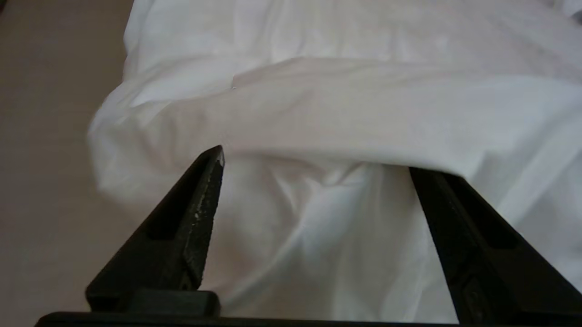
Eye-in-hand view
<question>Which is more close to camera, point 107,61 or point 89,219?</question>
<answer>point 89,219</answer>
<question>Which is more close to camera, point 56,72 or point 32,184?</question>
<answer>point 32,184</answer>
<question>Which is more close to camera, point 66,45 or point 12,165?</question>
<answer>point 12,165</answer>
